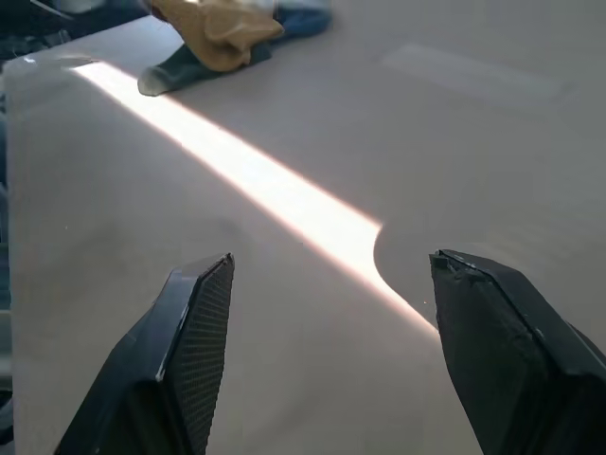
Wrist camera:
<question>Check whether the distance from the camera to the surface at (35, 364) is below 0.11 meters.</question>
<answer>no</answer>
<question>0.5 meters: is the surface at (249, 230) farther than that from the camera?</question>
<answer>no</answer>
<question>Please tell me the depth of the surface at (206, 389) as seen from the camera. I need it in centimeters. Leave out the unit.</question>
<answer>7.3</answer>
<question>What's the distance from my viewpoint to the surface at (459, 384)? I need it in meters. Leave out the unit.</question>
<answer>0.081</answer>
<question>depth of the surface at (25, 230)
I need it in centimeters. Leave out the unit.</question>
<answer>27.3</answer>
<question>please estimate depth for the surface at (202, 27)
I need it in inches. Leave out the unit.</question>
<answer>16.9</answer>
